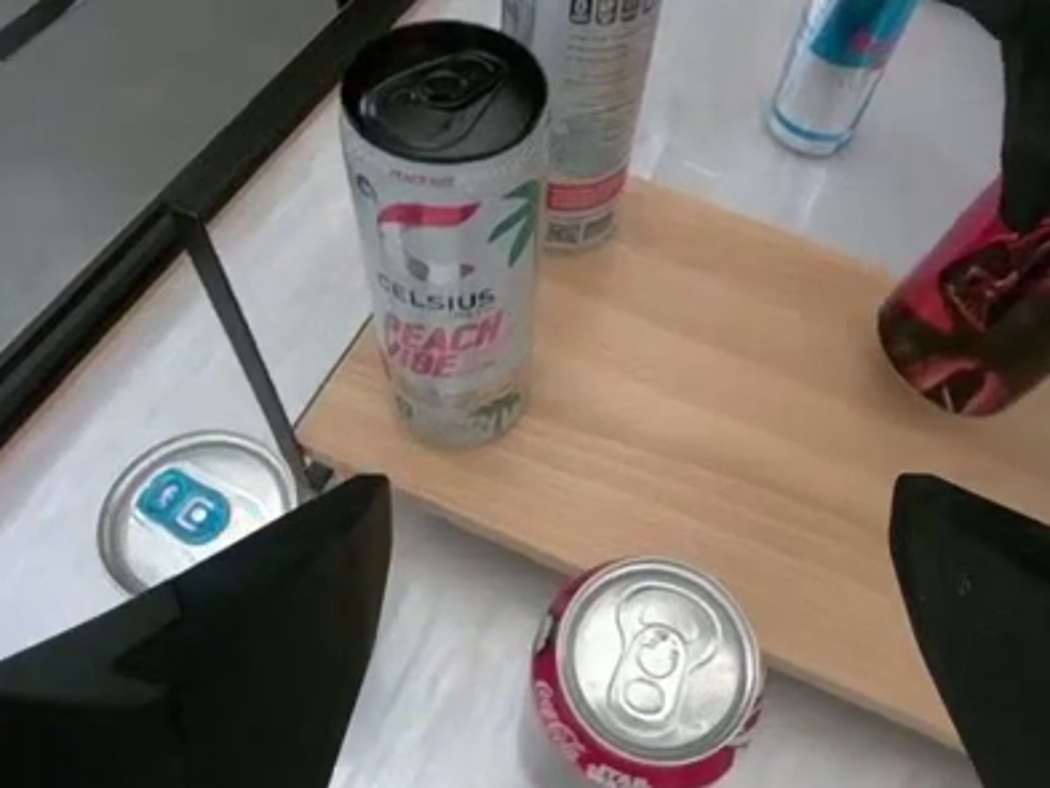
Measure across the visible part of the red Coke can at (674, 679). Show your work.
Actual size ≈ 6.1 cm
Edge pixels: (533, 679), (762, 679)
Size in pixels = 762 - 533 = 229 px
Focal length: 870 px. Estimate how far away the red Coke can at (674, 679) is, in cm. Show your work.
Distance = focal length * actual size / size in pixels = 870 * 6.1 / 229 = 23.2 cm
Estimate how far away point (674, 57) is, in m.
0.552
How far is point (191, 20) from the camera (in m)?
1.801
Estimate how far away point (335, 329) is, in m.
0.420
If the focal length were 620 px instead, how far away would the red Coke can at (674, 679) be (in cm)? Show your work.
Distance = focal length * actual size / size in pixels = 620 * 6.1 / 229 = 16.5 cm
